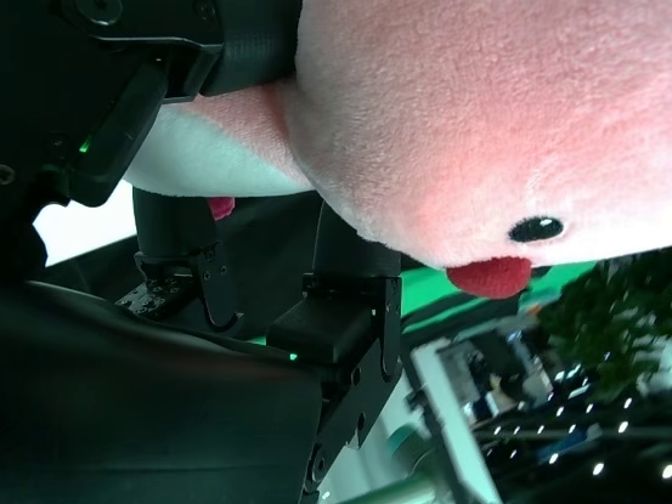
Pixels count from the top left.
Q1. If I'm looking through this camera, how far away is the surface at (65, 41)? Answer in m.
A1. 0.061

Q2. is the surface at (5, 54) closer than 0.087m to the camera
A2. Yes

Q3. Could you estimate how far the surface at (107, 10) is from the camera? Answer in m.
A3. 0.062

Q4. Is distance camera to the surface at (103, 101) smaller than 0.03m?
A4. No

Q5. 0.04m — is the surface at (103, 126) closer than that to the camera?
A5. No

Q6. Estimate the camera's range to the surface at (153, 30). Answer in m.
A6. 0.065

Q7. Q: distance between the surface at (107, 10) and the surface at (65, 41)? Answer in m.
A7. 0.007

